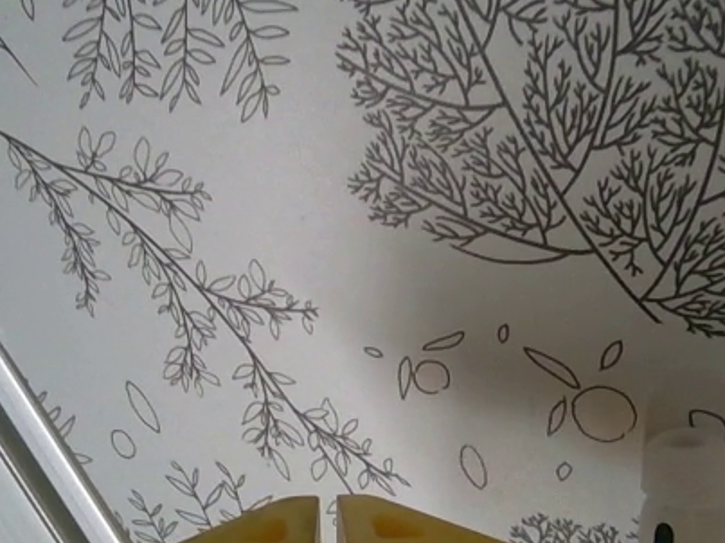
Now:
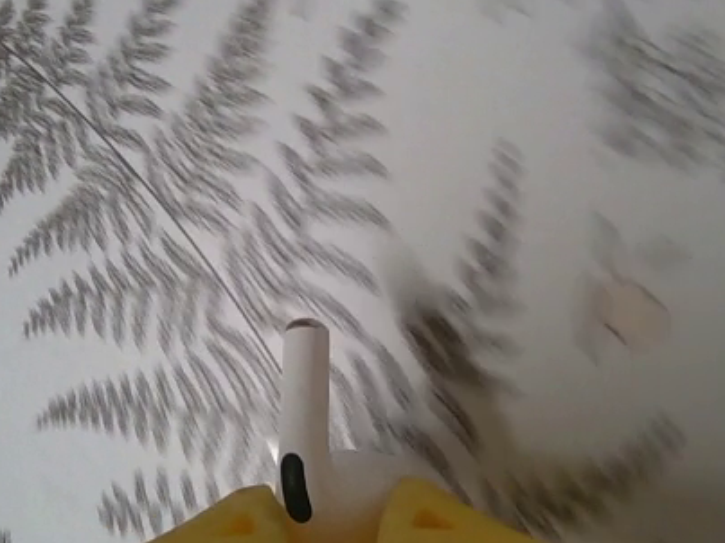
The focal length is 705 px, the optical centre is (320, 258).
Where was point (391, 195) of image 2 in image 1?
out of view
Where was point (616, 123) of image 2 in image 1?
out of view
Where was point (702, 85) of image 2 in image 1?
out of view
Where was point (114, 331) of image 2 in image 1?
out of view
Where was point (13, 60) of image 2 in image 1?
out of view
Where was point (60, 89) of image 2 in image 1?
out of view
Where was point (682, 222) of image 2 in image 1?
out of view
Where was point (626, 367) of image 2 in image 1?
out of view
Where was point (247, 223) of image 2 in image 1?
out of view
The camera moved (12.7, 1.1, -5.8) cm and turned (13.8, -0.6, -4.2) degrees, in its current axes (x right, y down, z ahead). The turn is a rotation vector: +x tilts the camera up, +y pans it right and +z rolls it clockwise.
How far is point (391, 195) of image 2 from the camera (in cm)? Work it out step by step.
Match in image 1: out of view, so can't triangulate
Estimated depth ≈ 10.7 cm
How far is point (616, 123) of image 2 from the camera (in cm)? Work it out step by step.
Match in image 1: out of view, so can't triangulate
Estimated depth ≈ 9.4 cm
